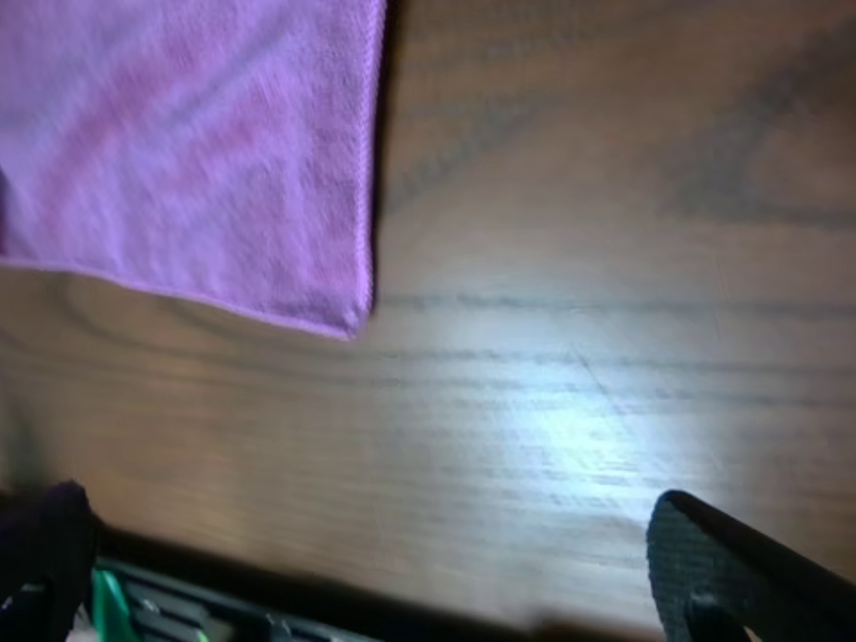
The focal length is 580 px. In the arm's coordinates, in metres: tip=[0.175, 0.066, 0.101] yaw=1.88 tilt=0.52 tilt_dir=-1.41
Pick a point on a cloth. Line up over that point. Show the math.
Cloth: pixel (147, 127)
Going straight down, the gripper lands at: (542, 318)
Offset right in the picture ≈ -0.180 m
Offset up in the picture ≈ 0.057 m
Picture right, in the arm's axes = (cos(yaw), sin(yaw)) = (cos(1.88), sin(1.88)) = (-0.304, 0.953)
Picture up, in the arm's axes = (-sin(yaw), cos(yaw)) = (-0.953, -0.304)
Move = offset right × picture right + offset up × picture up = -0.180 × (-0.304, 0.953) + 0.057 × (-0.953, -0.304) = (0.000, -0.189) m
Target = tip + move = (0.175, 0.066) + (0.000, -0.189) = (0.175, -0.123) m
Length of the move = √(0.000² + (-0.189)²) = 0.189 m
Lined up before moving (within 0.02 m)? 0.189 ≥ 0.02, so no
